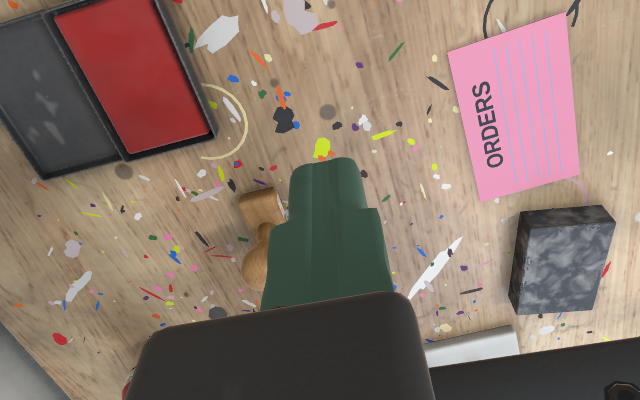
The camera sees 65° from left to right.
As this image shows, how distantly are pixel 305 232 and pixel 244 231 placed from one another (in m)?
0.304

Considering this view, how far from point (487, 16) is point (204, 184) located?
23.4 cm

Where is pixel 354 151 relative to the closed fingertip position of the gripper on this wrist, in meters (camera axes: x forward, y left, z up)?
(0.219, -0.022, 0.036)

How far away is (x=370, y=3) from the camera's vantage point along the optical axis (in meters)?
0.318

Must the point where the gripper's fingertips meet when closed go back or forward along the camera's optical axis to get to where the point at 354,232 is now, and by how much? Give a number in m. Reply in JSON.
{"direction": "back", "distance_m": 0.042}

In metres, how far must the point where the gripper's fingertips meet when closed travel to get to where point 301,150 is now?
0.222

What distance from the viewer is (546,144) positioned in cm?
37.1

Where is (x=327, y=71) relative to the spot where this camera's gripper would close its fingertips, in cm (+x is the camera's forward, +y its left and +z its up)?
(18.5, -0.1, 8.7)

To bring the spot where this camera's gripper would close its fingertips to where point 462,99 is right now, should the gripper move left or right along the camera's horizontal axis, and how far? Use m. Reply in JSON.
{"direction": "right", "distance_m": 0.096}

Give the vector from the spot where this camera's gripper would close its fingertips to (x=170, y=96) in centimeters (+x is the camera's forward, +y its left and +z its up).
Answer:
(18.0, 10.4, 6.9)

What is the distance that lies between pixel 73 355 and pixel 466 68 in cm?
45.3

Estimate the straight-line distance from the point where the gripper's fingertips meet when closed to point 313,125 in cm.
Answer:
21.4

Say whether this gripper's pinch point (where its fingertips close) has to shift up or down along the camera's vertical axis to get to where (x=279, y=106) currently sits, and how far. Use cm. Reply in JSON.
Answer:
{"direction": "up", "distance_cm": 6.6}

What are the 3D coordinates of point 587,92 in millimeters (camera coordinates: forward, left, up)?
(351, -186, 75)

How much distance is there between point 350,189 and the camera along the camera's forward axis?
13.4cm

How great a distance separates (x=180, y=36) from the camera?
327 mm

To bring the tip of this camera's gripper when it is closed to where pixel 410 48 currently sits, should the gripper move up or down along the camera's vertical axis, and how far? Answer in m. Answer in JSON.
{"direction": "up", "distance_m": 0.100}

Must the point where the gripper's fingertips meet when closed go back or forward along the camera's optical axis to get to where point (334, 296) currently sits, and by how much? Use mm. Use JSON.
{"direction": "back", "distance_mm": 56}

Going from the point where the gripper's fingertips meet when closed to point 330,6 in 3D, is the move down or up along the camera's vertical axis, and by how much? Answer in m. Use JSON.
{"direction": "up", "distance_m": 0.122}

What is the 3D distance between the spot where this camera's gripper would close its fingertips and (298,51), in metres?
0.203
